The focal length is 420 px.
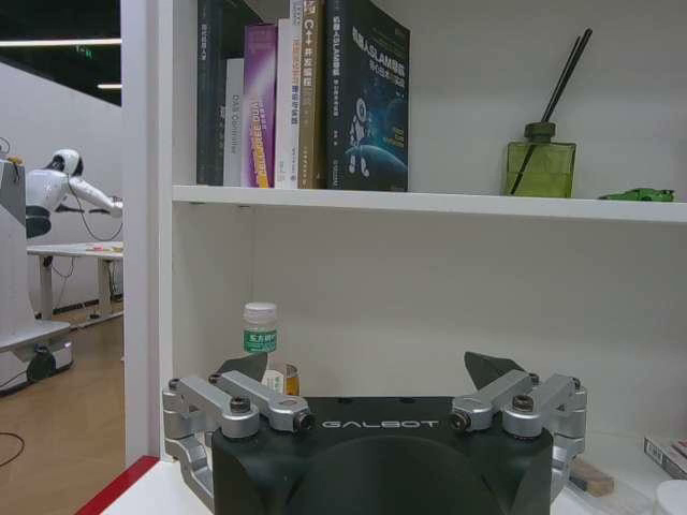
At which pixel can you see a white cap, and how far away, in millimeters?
(260, 311), 509 millimeters

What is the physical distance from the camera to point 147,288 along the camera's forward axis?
2.559ft

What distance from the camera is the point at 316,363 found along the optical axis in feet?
2.381

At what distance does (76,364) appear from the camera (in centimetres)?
282.8

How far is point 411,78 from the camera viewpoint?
644 mm

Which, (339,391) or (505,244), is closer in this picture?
(505,244)

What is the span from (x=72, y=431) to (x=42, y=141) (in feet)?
10.022

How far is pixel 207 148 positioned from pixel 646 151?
60.9 centimetres

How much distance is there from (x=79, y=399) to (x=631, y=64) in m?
2.763

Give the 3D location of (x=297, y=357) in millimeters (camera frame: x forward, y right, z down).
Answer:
(731, -82, 164)

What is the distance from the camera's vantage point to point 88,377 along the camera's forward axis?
2.634m

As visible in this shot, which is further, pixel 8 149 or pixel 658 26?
pixel 8 149

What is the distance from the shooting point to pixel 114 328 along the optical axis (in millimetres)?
3689

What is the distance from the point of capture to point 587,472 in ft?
1.692

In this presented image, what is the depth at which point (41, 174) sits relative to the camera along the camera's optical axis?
259.8 centimetres

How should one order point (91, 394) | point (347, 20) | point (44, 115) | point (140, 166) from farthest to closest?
point (44, 115) > point (91, 394) > point (140, 166) > point (347, 20)

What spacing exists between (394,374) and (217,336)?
29.3 cm

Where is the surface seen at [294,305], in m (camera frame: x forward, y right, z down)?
(0.723, -0.087, 0.072)
